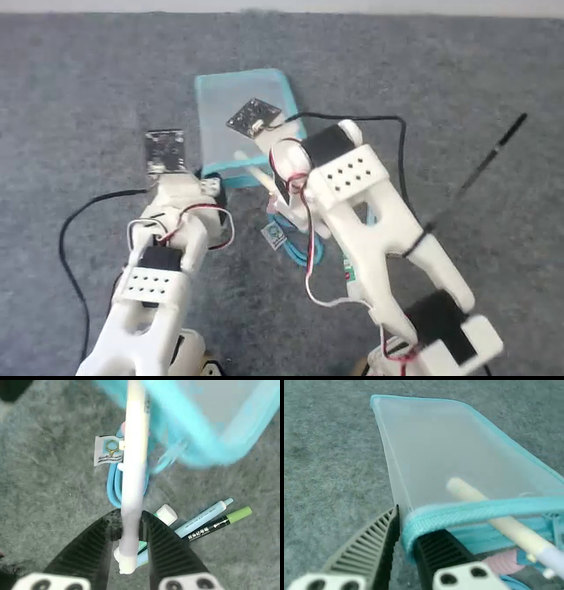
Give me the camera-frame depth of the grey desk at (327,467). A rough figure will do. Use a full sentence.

The grey desk at (327,467) has a depth from the camera of 195 mm.

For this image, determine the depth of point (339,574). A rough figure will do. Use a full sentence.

The image puts point (339,574) at a depth of 74 mm.

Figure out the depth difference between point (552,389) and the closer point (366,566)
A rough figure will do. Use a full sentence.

The extra depth of point (552,389) over point (366,566) is 279 mm.

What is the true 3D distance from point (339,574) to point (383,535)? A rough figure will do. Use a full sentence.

Measured in 3D, the distance from point (339,574) to point (383,535) is 26 mm.

